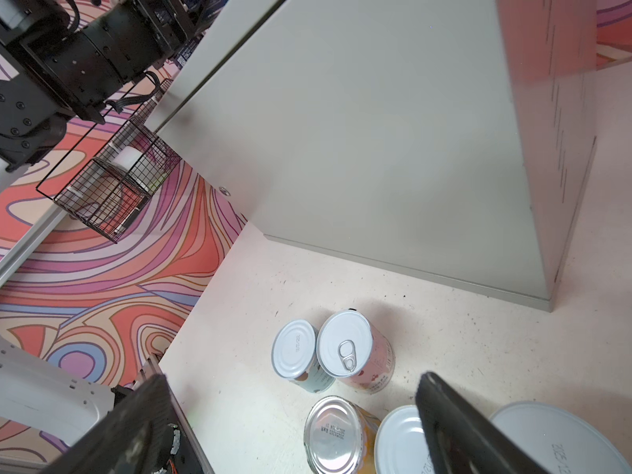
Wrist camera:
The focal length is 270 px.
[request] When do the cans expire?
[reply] I can't tell the cans' expiry dates from the photo.
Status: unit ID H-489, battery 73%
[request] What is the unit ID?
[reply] The unit ID is H-489.
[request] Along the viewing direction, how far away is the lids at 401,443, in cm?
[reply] Around 23.4 centimeters.
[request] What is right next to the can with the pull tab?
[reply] another, smaller can
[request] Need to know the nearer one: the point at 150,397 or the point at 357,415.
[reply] The point at 150,397 sits closer.
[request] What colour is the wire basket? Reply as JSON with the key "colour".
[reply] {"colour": "black"}
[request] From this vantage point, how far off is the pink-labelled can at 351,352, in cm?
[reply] Depth: 30.6 centimeters.
